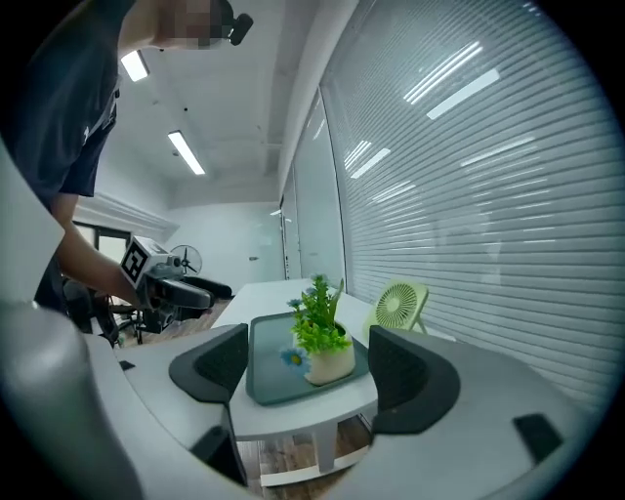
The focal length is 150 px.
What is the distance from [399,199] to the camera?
0.425 meters

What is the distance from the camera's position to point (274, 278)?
3.726 m

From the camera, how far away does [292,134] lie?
1.707m

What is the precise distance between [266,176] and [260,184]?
0.986 ft

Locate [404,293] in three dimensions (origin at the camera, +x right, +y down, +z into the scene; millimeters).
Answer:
(209, 95, 292)

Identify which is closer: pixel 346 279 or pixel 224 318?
pixel 224 318

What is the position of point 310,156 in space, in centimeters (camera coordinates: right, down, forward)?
(-1.4, -86.4, 120.9)

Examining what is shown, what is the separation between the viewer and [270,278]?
3.697 m

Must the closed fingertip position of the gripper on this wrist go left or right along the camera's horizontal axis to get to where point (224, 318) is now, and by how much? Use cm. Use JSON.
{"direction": "left", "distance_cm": 29.5}

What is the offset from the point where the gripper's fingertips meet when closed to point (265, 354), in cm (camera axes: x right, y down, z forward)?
(-9.1, 16.4, 16.1)

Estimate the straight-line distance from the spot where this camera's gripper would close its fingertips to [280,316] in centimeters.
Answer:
41.1

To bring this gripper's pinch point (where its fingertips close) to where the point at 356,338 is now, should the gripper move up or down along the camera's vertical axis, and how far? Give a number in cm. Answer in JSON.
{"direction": "down", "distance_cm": 16.5}

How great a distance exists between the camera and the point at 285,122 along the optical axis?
2.116 meters

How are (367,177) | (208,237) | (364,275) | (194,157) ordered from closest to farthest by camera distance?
(367,177) → (364,275) → (194,157) → (208,237)

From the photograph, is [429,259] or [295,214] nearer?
[429,259]

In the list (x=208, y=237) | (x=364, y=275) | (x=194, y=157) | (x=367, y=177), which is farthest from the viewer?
(x=208, y=237)

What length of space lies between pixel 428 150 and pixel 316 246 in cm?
102.0

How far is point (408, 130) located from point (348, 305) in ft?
2.166

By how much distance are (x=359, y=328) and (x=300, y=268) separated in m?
1.564

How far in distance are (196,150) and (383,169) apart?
3.760 m

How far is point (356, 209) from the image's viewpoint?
0.685 meters

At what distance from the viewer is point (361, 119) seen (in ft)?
1.694

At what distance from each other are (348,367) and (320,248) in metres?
0.989

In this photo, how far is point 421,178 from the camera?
331mm

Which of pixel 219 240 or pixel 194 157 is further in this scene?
pixel 219 240

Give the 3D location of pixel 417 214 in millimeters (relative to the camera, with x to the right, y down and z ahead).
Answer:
(305, -107, 365)

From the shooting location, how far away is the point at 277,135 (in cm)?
248.6
